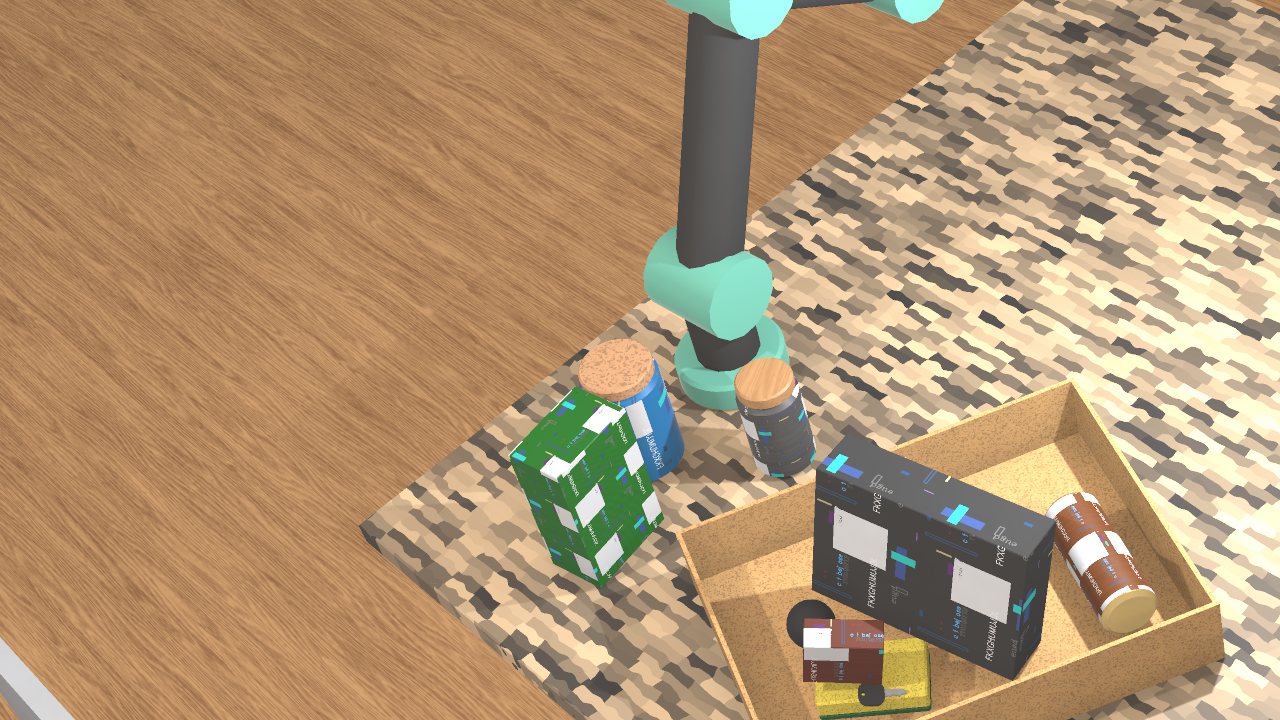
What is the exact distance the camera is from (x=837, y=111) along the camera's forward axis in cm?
373.5

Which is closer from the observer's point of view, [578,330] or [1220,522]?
[1220,522]

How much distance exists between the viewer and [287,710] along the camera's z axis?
312.7 cm

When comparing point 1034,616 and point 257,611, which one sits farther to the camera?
point 257,611

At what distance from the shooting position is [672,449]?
2.264 meters

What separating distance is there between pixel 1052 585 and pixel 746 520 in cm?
28.7

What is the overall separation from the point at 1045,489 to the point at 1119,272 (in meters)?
0.296

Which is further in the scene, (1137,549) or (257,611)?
(257,611)

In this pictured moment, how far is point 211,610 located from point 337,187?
911 mm

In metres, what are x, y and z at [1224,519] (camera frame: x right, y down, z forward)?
(0.531, 0.145, 2.076)

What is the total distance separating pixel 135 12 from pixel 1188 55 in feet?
8.281

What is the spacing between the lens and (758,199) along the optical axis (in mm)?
3631

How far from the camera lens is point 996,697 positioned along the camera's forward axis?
1.919m

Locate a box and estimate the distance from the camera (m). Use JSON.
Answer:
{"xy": [843, 651], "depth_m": 1.959}

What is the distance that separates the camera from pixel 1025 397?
7.009 feet

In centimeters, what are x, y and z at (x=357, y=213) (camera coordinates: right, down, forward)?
(-47.6, -24.7, 385.3)

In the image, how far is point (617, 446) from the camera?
2.141 meters

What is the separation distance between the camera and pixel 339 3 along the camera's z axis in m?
4.310
